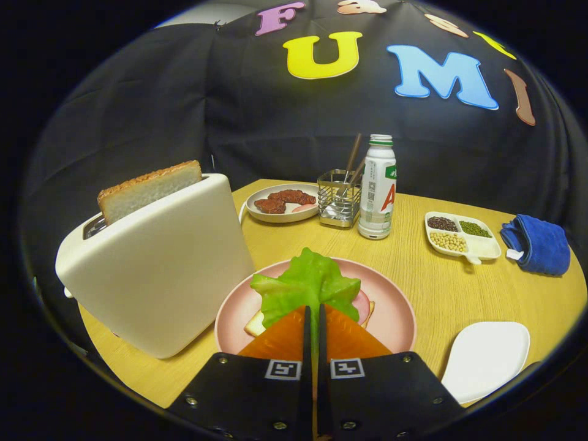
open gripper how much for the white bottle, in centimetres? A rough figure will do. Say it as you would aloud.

Six centimetres.

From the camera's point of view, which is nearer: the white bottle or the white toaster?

The white toaster.

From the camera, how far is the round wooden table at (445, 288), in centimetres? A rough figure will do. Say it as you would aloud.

Twenty-four centimetres.

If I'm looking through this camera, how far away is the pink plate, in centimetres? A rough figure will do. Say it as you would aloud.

Twenty centimetres.

